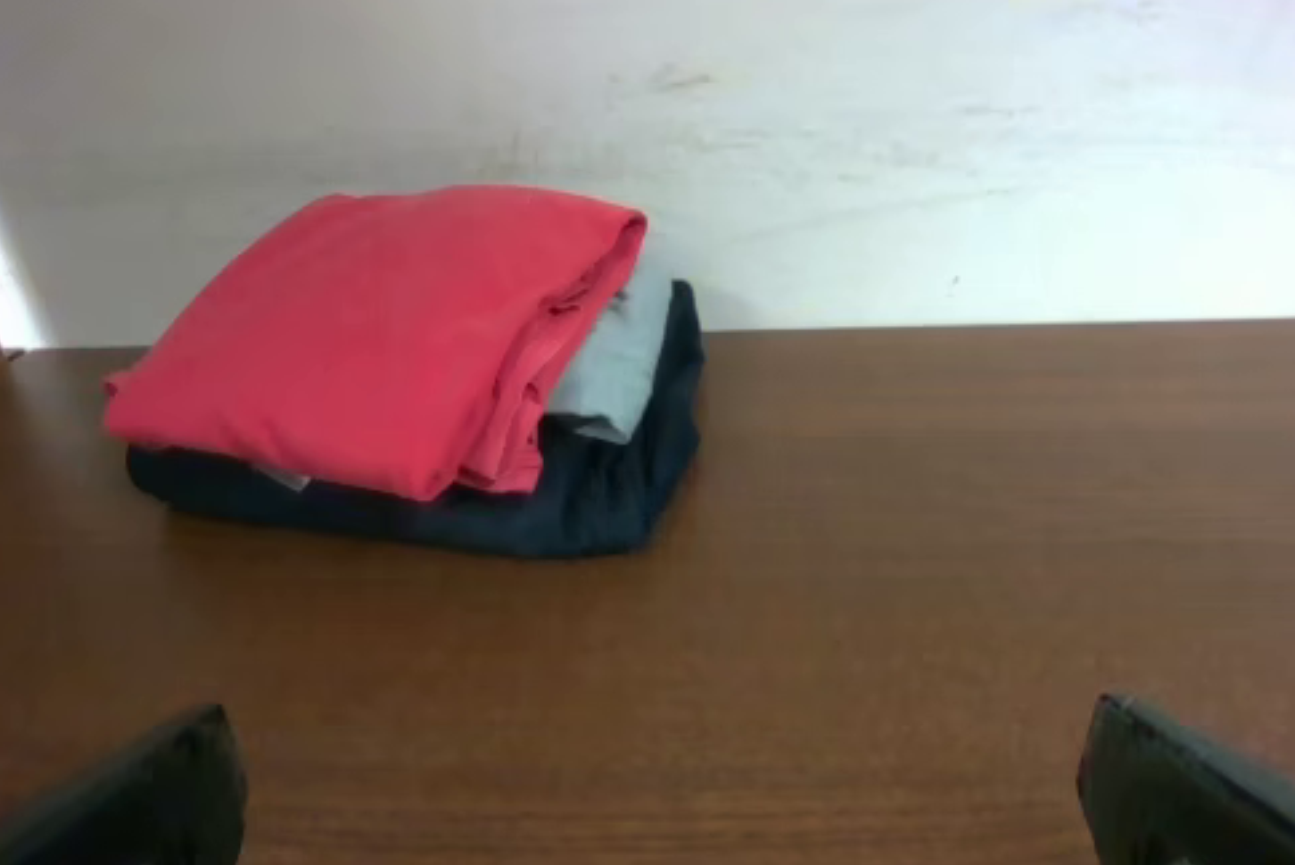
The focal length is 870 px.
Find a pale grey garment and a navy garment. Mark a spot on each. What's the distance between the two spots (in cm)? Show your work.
Pale grey garment: at (603, 386), depth ~ 41.7 cm
Navy garment: at (598, 502), depth ~ 39.7 cm
Difference in the image plane ~ 5.4 cm
Depth difference = 41.7 - 39.7 = 2.0 cm
Distance = sqrt(difference in the image plane**2 + depth difference**2) = sqrt(5.4**2 + 2.0**2) = 5.8 cm
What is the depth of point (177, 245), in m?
0.64
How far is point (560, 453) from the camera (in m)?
0.40
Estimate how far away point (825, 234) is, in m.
0.59
